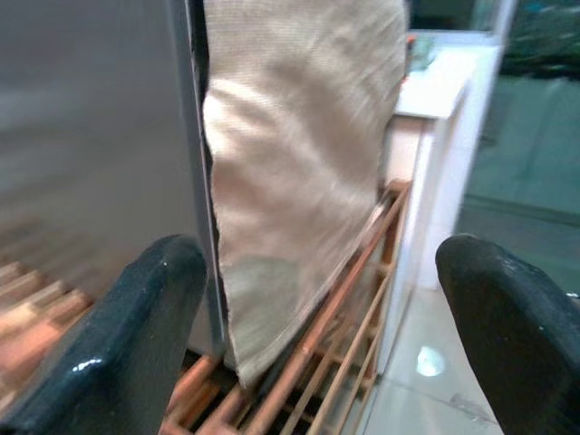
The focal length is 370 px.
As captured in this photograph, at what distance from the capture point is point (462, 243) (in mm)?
93

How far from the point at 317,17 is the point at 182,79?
11.0 centimetres

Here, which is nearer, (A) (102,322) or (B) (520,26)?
(A) (102,322)

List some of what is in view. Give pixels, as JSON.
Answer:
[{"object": "steel panel", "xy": [91, 136]}]

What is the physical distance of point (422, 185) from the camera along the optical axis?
70.3 cm

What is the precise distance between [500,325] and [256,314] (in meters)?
0.24

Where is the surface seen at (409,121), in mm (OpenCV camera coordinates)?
(212, -174, 661)

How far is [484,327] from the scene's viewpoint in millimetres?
78

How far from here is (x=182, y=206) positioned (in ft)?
0.80

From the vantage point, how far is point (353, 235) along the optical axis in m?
0.46

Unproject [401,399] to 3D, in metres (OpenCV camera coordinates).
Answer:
(0.281, 0.461, 0.943)

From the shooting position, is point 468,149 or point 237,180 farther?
point 468,149

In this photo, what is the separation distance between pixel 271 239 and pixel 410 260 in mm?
609

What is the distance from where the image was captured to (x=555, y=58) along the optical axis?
101.9cm

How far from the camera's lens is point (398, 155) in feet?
2.28

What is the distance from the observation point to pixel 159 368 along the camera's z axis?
6.9 centimetres

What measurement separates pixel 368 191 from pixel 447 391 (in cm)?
74.5

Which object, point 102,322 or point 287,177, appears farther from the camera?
point 287,177
